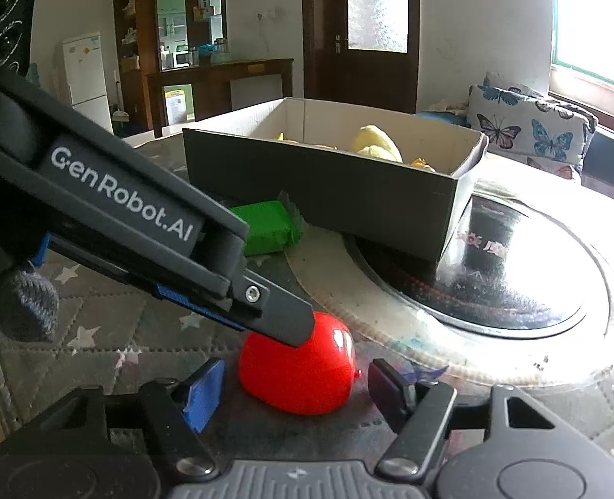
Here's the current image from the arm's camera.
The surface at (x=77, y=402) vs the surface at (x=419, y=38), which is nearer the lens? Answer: The surface at (x=77, y=402).
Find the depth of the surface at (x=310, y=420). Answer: 140 mm.
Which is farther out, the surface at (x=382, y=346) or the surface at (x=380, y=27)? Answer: The surface at (x=380, y=27).
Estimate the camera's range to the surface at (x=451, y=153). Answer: 378 mm.
